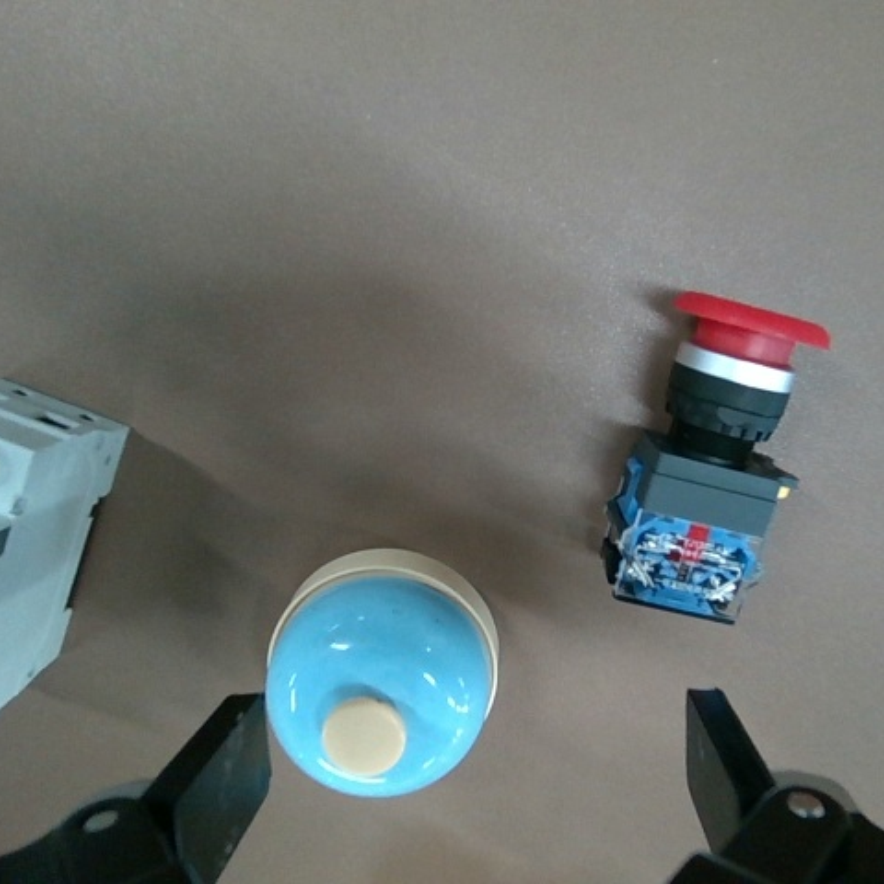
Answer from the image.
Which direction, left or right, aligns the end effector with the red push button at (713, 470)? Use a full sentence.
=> To center on the red push button at (713, 470), the arm must translate right.
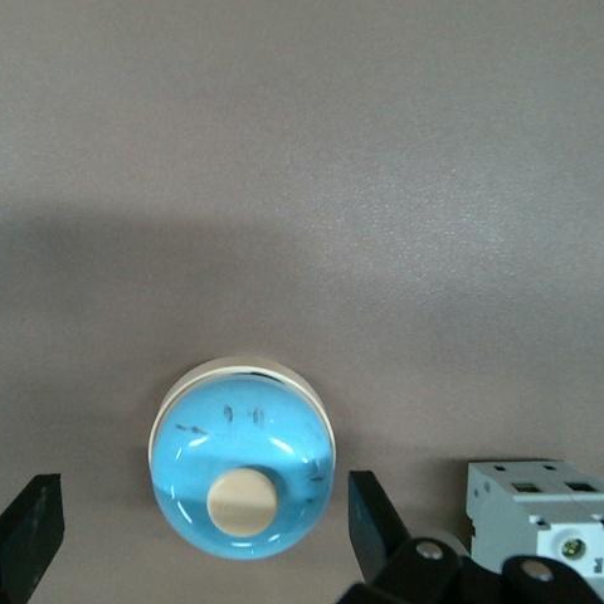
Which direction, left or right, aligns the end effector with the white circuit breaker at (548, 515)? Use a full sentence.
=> To center on the white circuit breaker at (548, 515), the arm must translate right.
